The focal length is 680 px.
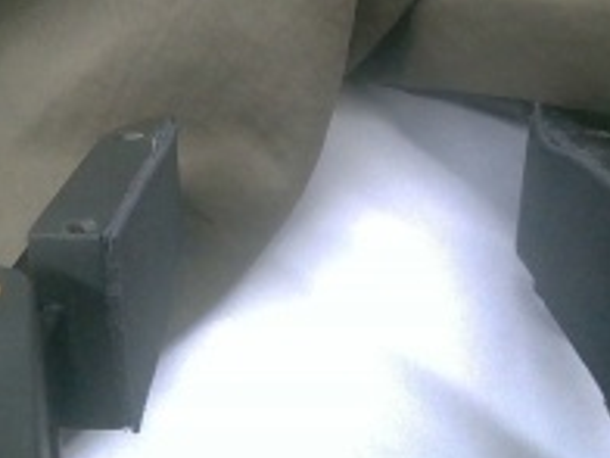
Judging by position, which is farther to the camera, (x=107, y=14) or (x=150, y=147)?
(x=107, y=14)

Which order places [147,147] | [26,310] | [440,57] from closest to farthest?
[26,310]
[147,147]
[440,57]

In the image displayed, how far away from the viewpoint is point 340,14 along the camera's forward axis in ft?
0.382

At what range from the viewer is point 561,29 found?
0.098 m

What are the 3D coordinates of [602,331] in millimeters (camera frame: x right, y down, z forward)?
(36, 12, 82)

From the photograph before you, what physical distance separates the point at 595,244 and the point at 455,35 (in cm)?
5.5

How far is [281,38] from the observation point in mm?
114

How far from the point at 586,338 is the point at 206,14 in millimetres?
78

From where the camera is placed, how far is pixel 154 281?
0.090m

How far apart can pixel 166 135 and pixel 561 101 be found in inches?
2.42

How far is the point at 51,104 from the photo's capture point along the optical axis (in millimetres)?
134

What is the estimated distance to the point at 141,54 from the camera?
0.395 feet

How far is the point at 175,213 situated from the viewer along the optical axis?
4.00 inches

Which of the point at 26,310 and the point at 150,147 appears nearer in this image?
the point at 26,310

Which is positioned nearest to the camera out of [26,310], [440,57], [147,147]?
[26,310]

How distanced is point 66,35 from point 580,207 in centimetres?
10.9

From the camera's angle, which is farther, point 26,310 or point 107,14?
point 107,14

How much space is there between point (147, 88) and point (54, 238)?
54 millimetres

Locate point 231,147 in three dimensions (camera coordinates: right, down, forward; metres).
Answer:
(-0.013, -0.014, 0.119)

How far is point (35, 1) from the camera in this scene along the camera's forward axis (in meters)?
0.146

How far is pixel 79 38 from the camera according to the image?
13.7cm

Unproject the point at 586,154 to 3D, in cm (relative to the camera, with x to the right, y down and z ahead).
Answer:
(3.7, -1.0, 8.8)
